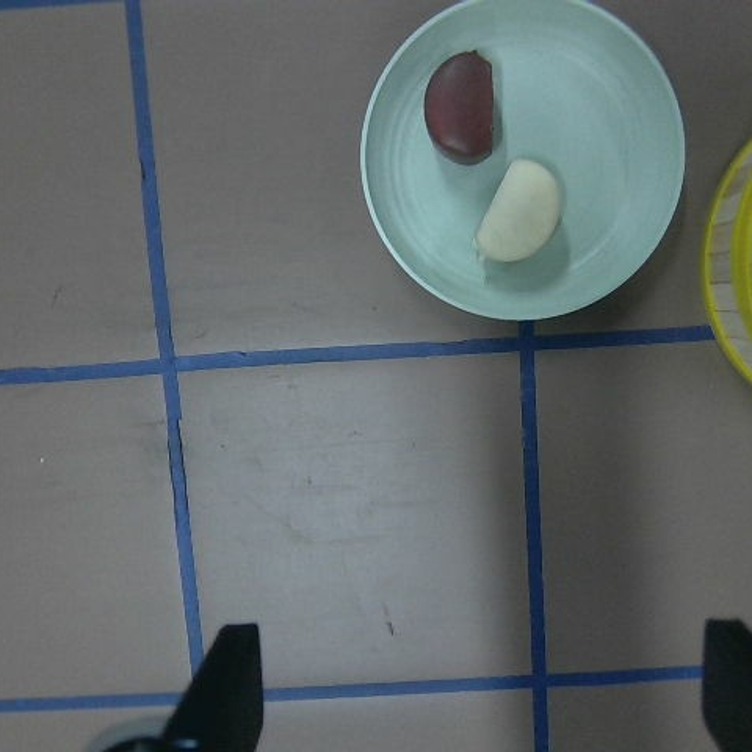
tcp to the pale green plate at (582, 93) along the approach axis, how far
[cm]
32.2 cm
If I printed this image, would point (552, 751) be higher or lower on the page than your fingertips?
Lower
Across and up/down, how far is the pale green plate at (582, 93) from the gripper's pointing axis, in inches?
Right by 3.5 in / up by 8.1 in
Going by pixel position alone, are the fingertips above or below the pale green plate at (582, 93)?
Below
